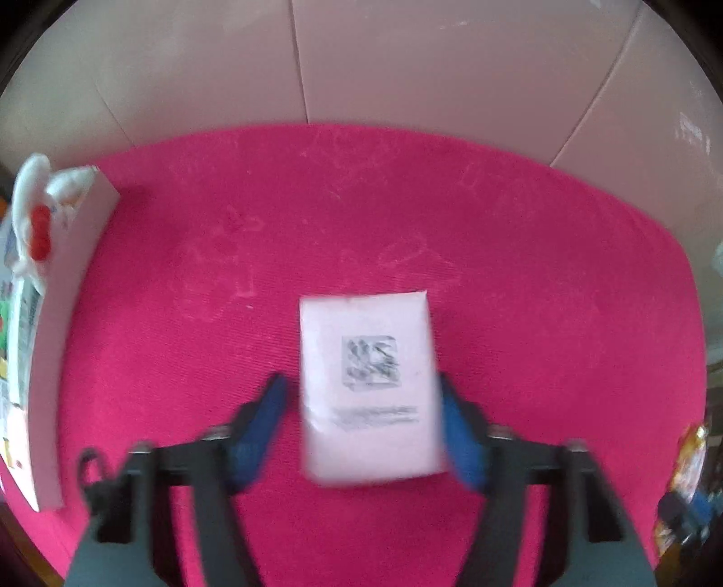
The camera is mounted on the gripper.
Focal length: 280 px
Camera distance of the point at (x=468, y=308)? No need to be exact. 6 in from the camera.
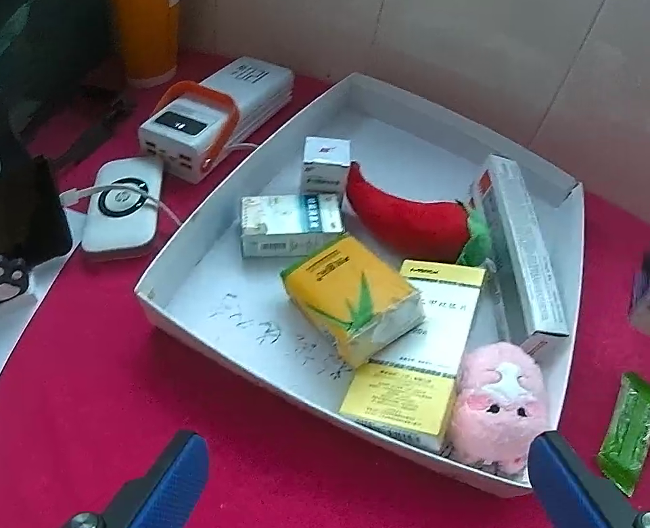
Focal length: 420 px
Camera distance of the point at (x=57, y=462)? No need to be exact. 7 in from the camera.
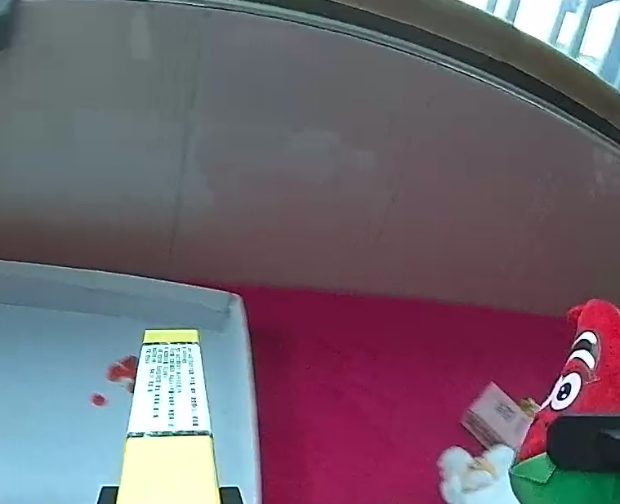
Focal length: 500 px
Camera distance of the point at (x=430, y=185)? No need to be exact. 19 in from the camera.
